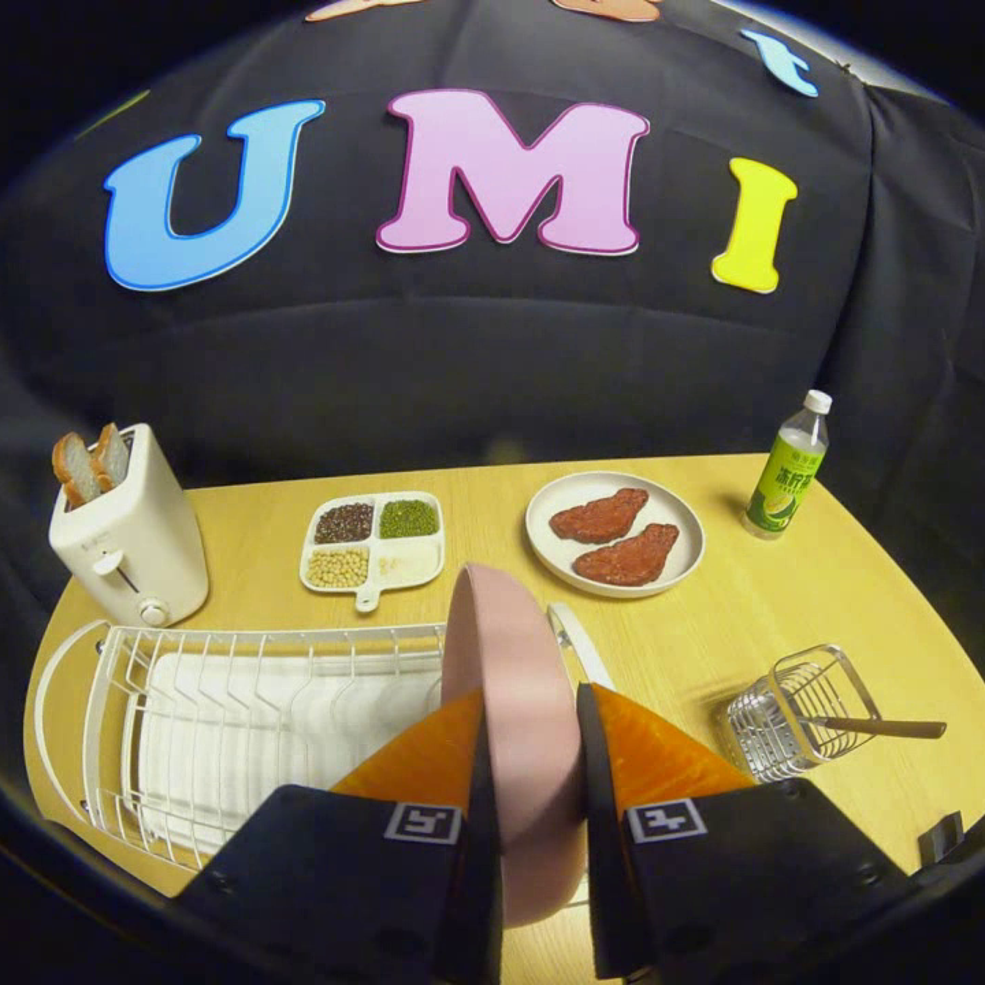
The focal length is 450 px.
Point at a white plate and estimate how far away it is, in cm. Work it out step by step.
Location: (616, 534)
Edge pixels: (527, 534), (703, 534)
Apparent size = 703 - 527 = 176 px
Actual size ≈ 19.9 cm
Depth = focal length × actual size / apparent size = 450 × 19.9 / 176 = 50.9 cm
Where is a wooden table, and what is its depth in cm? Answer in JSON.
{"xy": [753, 616], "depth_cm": 41.9}
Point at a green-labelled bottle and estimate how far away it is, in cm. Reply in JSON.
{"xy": [790, 474], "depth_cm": 45.3}
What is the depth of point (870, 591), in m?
0.441
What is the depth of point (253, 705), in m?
0.270
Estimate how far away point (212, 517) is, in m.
0.449
